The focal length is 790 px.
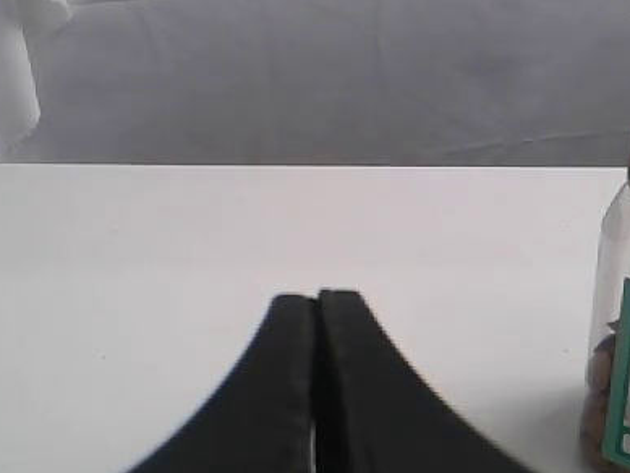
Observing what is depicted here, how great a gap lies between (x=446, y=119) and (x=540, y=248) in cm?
39.3

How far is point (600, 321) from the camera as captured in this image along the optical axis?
345mm

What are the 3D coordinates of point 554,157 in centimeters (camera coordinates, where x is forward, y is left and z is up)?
(94.1, -28.3, 9.3)

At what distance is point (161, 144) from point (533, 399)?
23.66 inches

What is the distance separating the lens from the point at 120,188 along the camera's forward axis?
647 millimetres

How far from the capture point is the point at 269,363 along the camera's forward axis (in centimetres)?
10.3

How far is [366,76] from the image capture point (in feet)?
2.871

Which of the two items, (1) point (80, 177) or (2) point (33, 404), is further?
(1) point (80, 177)

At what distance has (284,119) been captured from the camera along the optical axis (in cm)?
89.6

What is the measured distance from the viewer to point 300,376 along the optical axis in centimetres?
9.9

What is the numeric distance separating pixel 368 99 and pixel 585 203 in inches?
13.80

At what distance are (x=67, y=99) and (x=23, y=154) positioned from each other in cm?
8.4

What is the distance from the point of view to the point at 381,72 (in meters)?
0.874

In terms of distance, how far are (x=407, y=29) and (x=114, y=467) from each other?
23.87 inches

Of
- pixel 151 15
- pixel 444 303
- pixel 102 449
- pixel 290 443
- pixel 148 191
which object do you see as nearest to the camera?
pixel 290 443

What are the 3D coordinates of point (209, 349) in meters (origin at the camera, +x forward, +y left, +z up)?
(0.460, 0.060, -0.064)

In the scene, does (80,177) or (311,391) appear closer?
(311,391)

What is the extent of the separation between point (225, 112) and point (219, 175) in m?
0.247

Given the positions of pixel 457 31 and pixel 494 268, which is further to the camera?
pixel 457 31

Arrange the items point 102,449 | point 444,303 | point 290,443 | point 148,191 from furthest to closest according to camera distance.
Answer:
point 148,191 → point 444,303 → point 102,449 → point 290,443

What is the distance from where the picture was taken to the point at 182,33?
84.5cm

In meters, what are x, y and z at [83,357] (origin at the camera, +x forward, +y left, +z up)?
(0.458, 0.131, -0.068)

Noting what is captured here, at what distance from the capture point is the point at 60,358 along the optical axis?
457 mm
